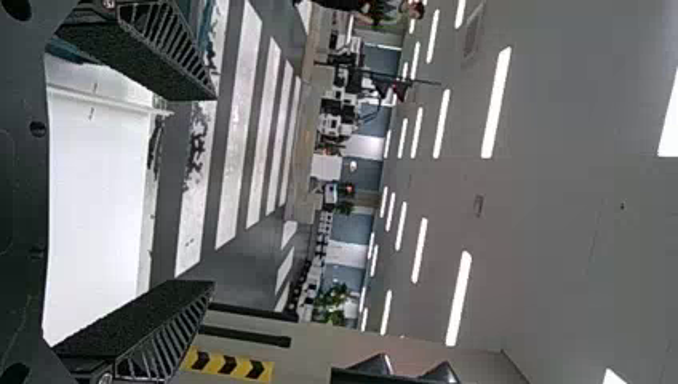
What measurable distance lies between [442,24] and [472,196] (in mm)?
4966

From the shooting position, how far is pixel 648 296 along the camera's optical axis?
1.734 m

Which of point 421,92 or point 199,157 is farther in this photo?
point 421,92

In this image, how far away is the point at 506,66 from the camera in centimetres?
392.2

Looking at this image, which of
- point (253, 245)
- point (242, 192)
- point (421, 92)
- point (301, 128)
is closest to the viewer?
point (242, 192)

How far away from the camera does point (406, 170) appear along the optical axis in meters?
9.225

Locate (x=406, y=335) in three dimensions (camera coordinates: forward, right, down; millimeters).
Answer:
(6492, 1273, 2724)

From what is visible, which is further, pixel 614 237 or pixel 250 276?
pixel 250 276

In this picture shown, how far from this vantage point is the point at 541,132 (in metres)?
2.981

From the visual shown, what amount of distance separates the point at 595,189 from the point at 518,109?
1492 millimetres

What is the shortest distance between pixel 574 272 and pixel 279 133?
395.7 centimetres

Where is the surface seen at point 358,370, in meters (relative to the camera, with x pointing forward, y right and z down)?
(1.813, 0.104, 0.947)

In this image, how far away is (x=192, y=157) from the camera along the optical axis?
2.452 meters

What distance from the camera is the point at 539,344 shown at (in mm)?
2542

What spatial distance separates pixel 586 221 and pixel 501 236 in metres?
1.189

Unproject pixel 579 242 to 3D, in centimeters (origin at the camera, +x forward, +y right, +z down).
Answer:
(229.2, 160.3, 34.8)

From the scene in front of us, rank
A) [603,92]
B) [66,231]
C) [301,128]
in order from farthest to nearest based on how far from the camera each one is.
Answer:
1. [301,128]
2. [603,92]
3. [66,231]

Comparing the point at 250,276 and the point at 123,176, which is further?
the point at 250,276

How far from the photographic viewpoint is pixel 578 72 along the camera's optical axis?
8.512 ft

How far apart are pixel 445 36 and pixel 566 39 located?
481.1 cm

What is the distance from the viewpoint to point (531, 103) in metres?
3.227

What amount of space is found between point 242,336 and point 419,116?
7.242m

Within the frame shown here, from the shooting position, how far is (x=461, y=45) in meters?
5.939
